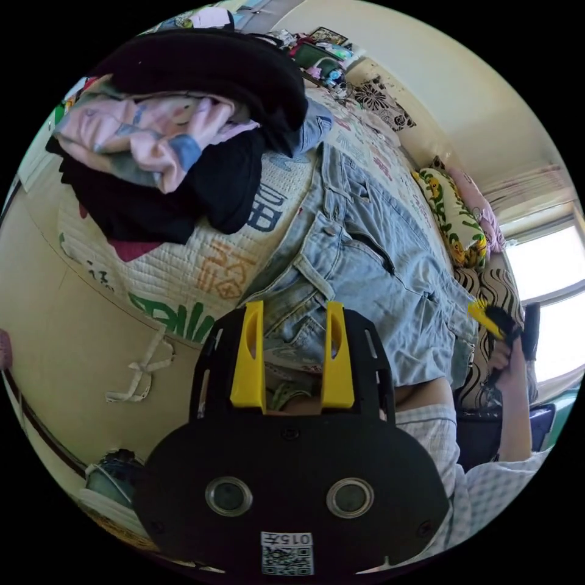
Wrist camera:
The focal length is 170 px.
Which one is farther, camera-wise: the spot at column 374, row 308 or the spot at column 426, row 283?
the spot at column 426, row 283
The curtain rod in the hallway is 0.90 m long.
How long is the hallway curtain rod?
0.90 m
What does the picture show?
A fisheye view of a bedroom, with a black and yellow gripper in front of a bed that has clothes on it.
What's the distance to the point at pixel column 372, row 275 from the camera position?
9.5 inches
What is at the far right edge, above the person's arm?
A bright window
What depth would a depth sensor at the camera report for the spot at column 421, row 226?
22.6 inches
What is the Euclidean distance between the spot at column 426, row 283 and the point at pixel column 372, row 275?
9.6 inches
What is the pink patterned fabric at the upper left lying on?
Black clothing
